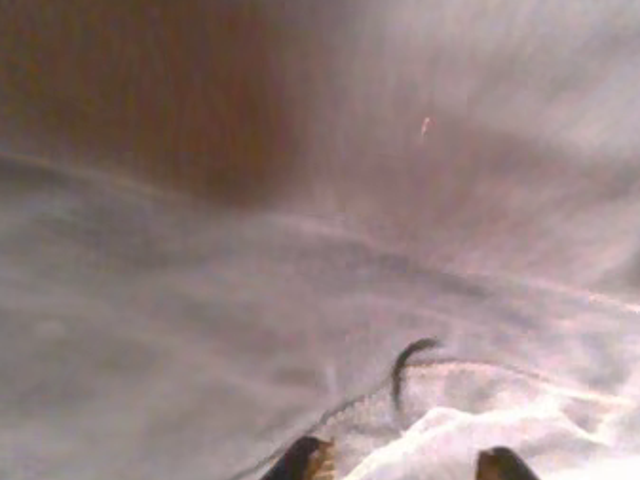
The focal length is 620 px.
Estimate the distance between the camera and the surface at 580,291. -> Roughly 0.160 metres.
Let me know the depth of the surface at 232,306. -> It's roughly 0.159 metres from the lens.
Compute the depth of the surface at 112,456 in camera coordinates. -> It's roughly 0.181 metres from the lens.
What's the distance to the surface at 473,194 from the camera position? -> Maybe 0.147 metres.
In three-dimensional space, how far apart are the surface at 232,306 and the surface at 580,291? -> About 0.092 metres.
